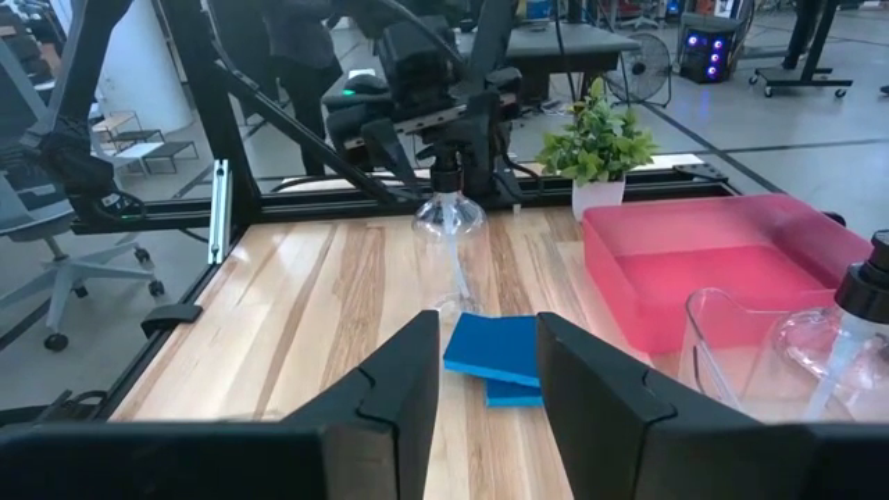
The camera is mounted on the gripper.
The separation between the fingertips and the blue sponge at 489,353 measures 31.3 centimeters.
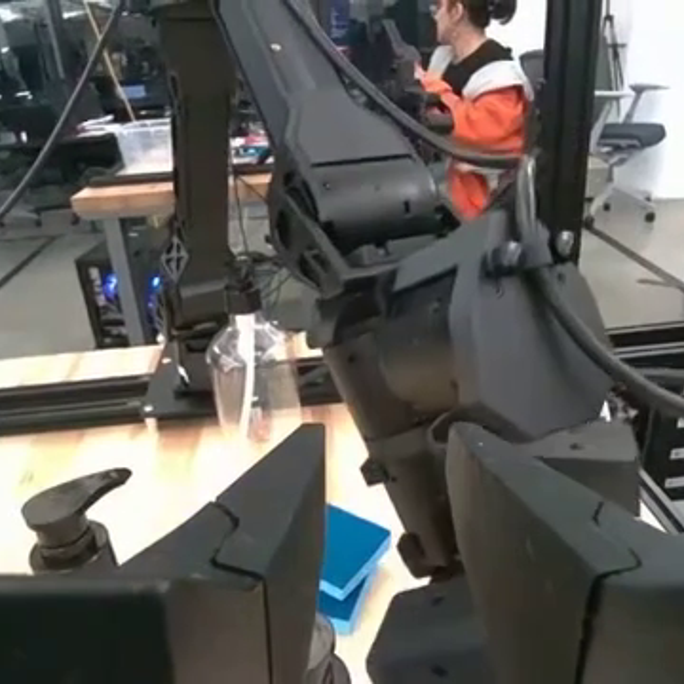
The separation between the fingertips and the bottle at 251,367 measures 41.2 centimeters.
